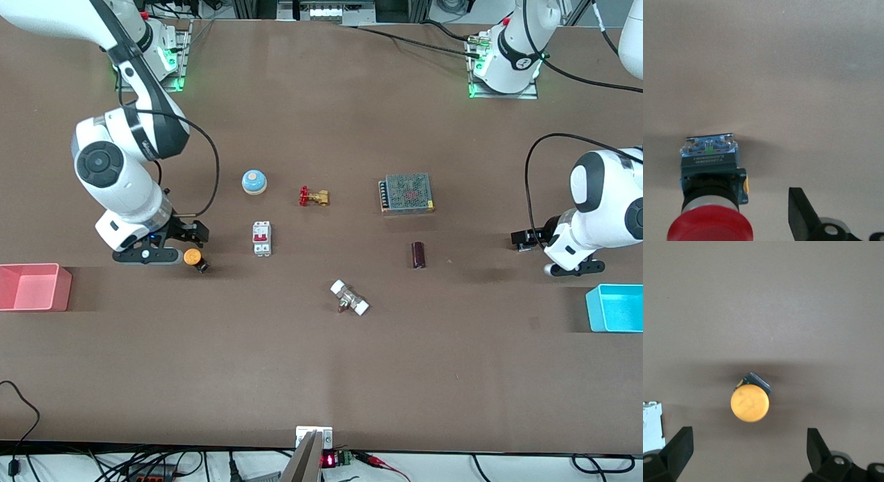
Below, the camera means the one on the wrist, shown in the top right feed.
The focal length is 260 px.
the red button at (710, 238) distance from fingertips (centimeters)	5.5
